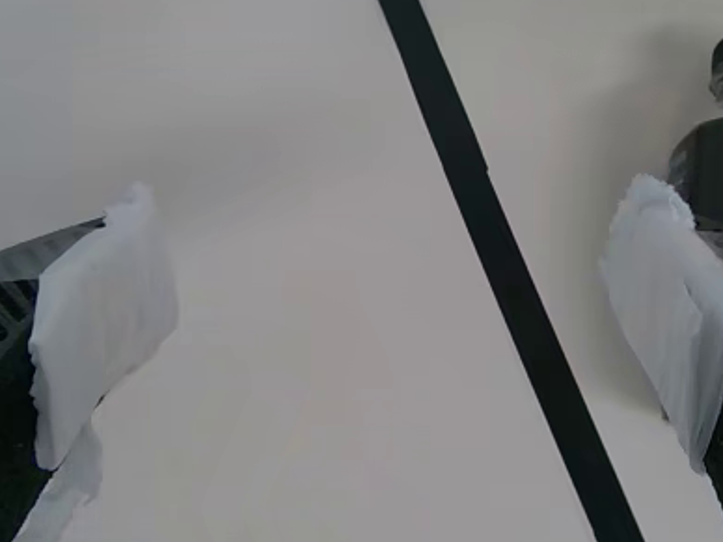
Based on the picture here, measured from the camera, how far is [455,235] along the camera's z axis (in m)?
0.34

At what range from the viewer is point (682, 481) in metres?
0.31

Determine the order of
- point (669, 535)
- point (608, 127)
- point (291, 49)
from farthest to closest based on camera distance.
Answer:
point (291, 49) > point (608, 127) > point (669, 535)

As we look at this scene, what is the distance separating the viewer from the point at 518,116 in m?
0.35

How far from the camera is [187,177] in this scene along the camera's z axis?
366 mm

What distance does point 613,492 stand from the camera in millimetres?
311

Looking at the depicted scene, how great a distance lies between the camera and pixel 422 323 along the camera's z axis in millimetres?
337

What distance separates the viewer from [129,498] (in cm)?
34.6

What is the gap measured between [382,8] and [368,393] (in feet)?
0.62

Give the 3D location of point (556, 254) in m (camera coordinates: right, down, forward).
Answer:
(0.090, -0.008, 0.332)

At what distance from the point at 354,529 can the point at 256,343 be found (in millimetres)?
94

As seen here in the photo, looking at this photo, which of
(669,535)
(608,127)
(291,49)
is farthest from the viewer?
(291,49)

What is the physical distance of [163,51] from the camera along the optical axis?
0.38 metres

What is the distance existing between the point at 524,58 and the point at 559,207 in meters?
0.08

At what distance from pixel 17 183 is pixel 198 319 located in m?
0.12

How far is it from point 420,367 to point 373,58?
0.503 ft

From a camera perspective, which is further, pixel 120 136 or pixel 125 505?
pixel 120 136

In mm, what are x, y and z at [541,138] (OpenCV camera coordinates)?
(86, -63, 343)

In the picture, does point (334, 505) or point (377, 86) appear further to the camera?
point (377, 86)

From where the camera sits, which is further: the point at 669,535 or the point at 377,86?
the point at 377,86

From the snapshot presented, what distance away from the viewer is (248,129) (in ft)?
1.20

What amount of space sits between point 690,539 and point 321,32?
29.1cm

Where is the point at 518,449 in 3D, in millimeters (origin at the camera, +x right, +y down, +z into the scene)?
(70, 79, 321)
